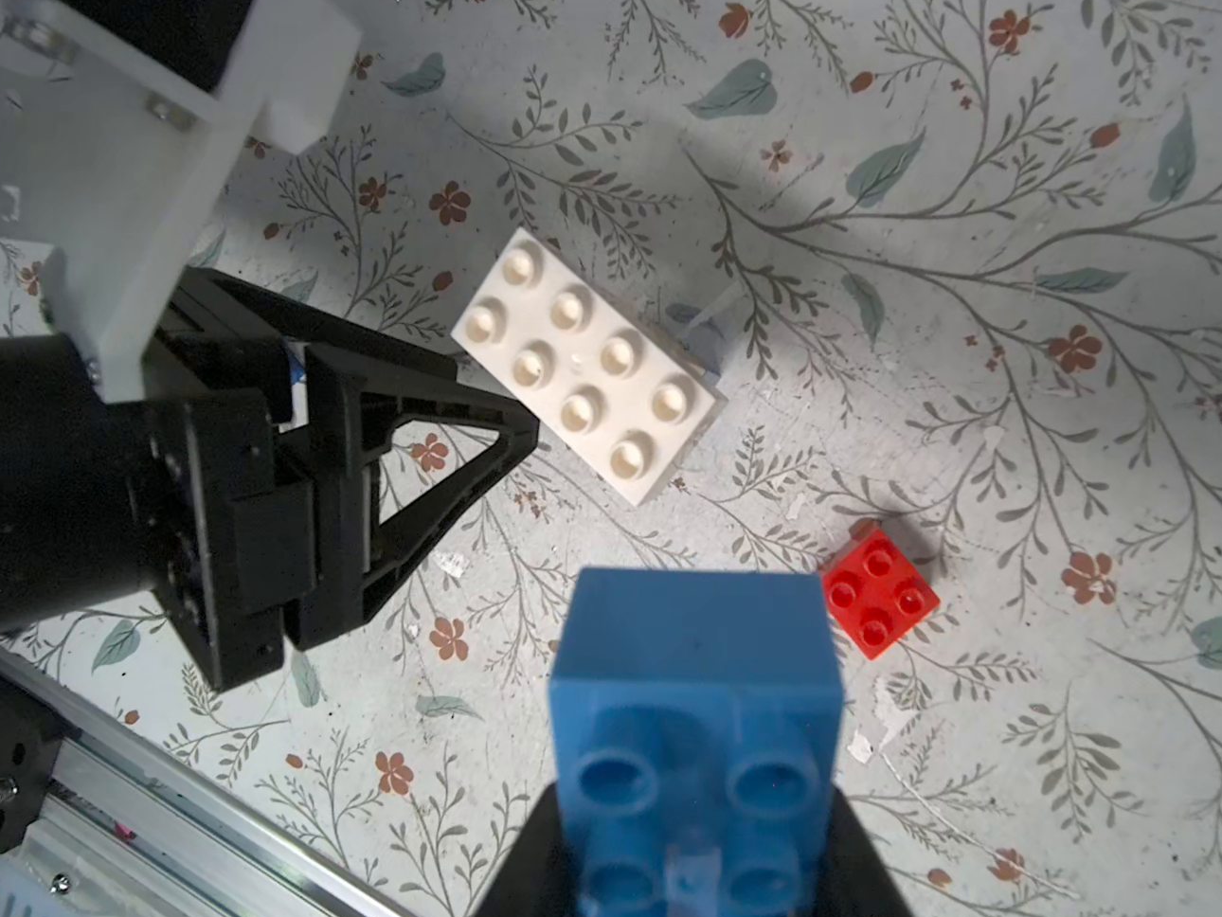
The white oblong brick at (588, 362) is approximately 3.2 cm in width.
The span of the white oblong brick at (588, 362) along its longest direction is 6.4 cm.
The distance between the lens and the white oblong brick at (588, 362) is 15.3 cm.
